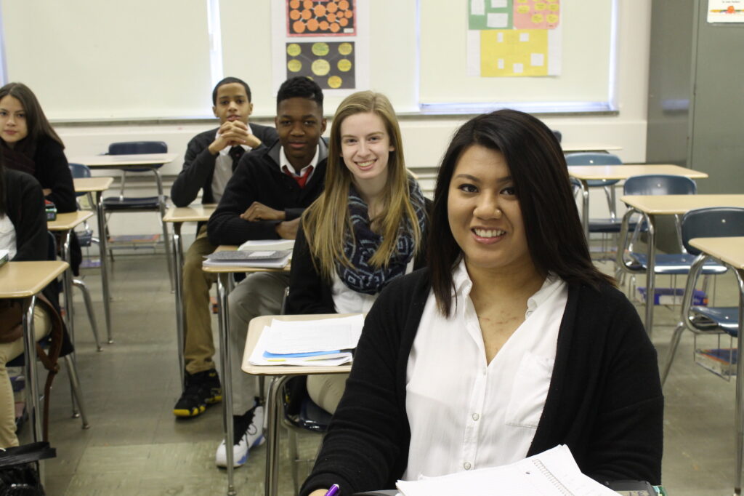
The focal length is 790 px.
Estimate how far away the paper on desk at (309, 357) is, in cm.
174.7
